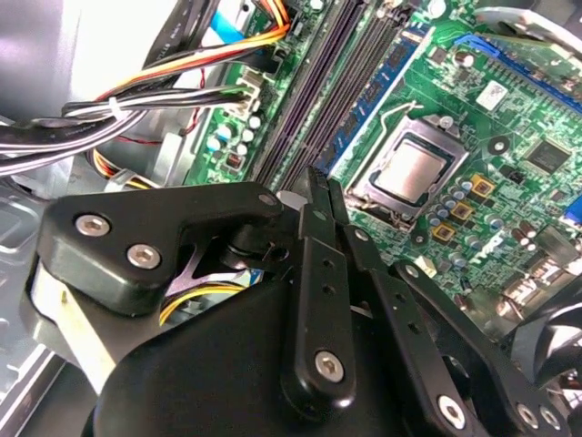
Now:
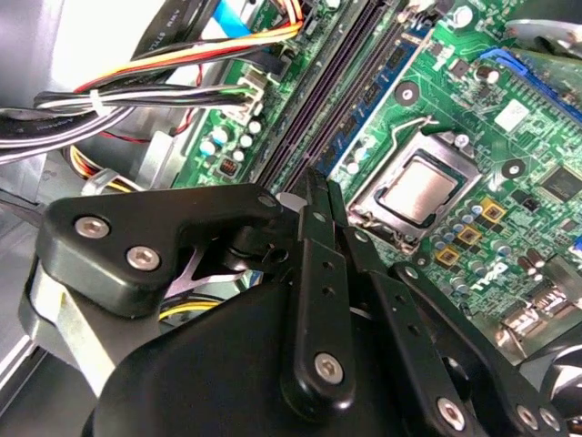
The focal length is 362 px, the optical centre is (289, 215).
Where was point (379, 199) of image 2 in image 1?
[374, 182]
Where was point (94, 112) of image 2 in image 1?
[113, 117]
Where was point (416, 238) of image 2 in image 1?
[413, 216]
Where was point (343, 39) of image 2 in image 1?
[328, 37]
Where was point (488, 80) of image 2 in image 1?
[465, 64]
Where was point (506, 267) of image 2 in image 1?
[501, 240]
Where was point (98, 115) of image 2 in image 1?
[116, 119]
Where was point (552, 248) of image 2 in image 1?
[543, 219]
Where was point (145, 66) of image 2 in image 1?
[154, 74]
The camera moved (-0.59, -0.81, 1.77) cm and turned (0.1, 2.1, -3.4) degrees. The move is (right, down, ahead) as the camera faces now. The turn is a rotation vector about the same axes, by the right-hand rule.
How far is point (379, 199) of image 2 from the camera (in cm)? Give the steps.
Same point in image 1: (374, 182)
Lens distortion: small
Corrected for the turn = (374, 182) rotated by (-0.1, -2.1, 3.4) degrees = (362, 188)
Parallax in x = 362 − 379 = -17 px
Pixels from centre = 362 − 289 = 73 px
Depth = (focal length × move right − pixels from centre × move ahead) / parallax = (362 × (-0.59) − 73 × 1.77) / (-17) = (-213.58 − 129.21) / (-17) = -342.79 / (-17) = 20.2 cm
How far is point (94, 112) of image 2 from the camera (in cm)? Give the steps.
Same point in image 1: (113, 117)
Lens distortion: small
Corrected for the turn = (113, 117) rotated by (-0.1, -2.1, 3.4) degrees = (103, 105)
Parallax in x = 103 − 94 = 9 px, too small to triangulate
Estimated depth ≈ 13.8 cm
